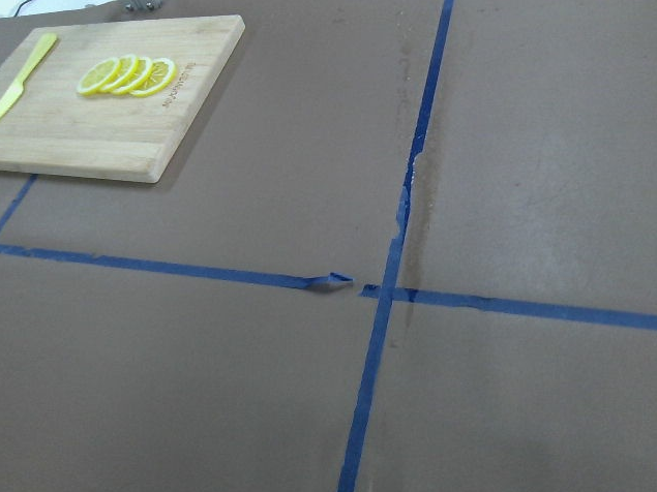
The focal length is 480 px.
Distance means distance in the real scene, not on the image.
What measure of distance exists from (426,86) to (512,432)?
309 millimetres

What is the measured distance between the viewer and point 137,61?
0.526 m

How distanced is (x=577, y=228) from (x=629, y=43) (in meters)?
0.207

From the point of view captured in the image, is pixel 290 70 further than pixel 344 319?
Yes

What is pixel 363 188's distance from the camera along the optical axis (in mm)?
397

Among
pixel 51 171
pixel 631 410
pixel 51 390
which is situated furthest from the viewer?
pixel 51 171

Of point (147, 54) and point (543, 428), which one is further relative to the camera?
point (147, 54)

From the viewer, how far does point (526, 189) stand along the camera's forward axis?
1.185 ft

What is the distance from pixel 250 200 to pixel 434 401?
22.7 centimetres

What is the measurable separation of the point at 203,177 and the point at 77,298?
15.1 centimetres

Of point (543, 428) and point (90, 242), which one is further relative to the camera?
point (90, 242)

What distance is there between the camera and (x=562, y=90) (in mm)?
407

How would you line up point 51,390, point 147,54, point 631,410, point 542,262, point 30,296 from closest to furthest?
point 631,410, point 542,262, point 51,390, point 30,296, point 147,54

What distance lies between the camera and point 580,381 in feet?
0.922

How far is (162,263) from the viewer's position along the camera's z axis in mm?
402

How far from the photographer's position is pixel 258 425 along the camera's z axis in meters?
0.310

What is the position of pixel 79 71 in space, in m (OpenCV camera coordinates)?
(-0.296, -0.207, 0.567)

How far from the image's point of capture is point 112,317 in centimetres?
38.3

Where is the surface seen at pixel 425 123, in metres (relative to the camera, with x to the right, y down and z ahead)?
(0.086, -0.108, 0.422)

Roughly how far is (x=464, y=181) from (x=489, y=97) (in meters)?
0.097

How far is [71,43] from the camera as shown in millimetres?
609

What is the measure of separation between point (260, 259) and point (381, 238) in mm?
97

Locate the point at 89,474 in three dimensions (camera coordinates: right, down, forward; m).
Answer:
(-0.158, 0.152, 0.317)
